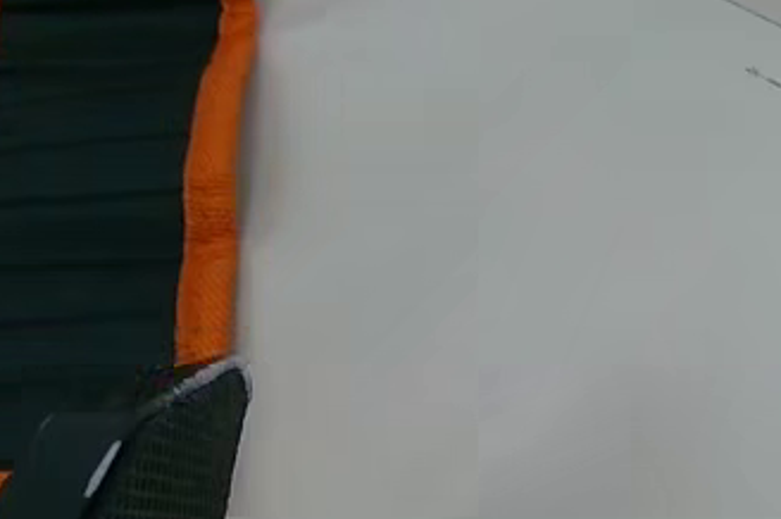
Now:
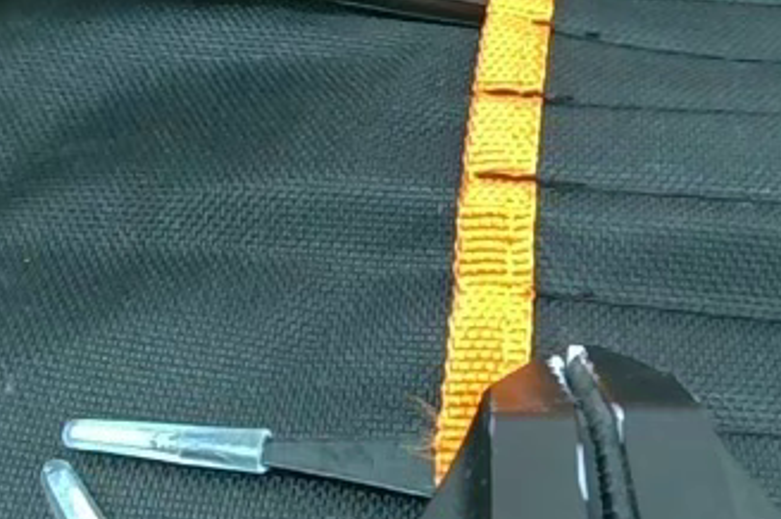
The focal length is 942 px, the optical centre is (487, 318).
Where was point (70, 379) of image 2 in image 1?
out of view
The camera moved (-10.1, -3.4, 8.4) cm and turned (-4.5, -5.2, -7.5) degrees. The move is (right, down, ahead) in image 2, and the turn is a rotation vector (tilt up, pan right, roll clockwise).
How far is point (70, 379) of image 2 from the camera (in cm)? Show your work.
In image 1: out of view, so can't triangulate
Depth by eye ≈ 10.9 cm
